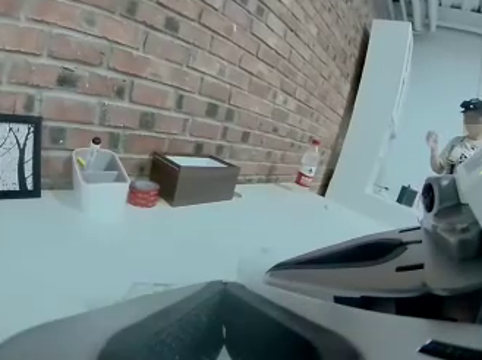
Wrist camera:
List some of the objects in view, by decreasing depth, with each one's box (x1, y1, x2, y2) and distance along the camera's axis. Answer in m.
1. plastic bottle: [294, 139, 321, 187], 0.841 m
2. brown box: [149, 152, 240, 206], 0.471 m
3. red tin can: [127, 179, 160, 208], 0.439 m
4. white pen holder: [72, 148, 129, 222], 0.356 m

